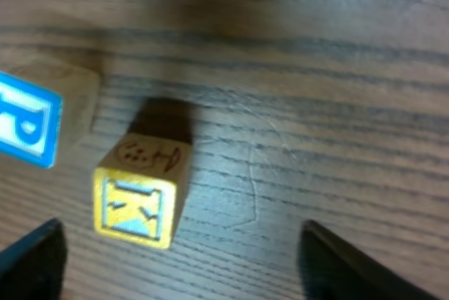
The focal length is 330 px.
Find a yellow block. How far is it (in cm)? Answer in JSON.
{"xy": [141, 173], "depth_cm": 11.1}
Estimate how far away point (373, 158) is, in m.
0.122
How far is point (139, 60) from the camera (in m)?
0.127
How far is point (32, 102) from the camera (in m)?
0.108
